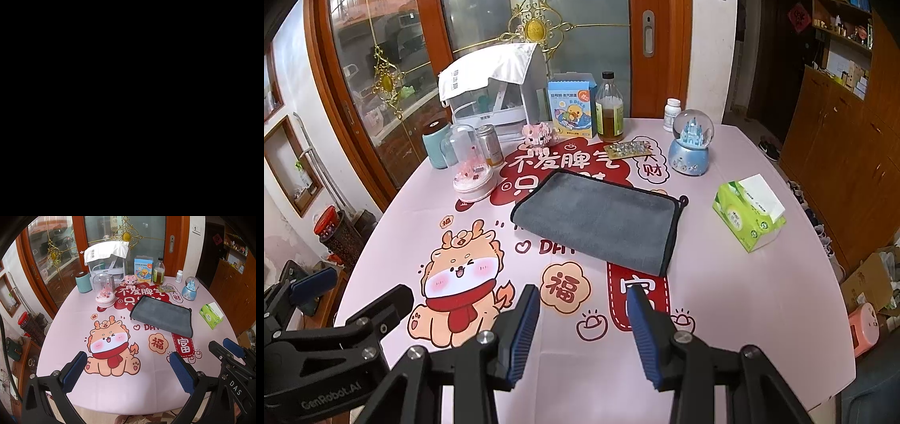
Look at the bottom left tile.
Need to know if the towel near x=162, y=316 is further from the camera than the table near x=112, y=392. Yes.
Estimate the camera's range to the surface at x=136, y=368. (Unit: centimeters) ~31.7 centimeters.
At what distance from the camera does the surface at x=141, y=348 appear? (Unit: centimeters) ~36.3 centimeters.
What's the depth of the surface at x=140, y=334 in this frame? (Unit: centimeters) ~40.0 centimeters.
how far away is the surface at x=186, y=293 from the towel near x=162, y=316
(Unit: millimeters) ~258 millimeters.
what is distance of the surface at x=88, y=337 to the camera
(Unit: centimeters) ~39.8 centimeters.
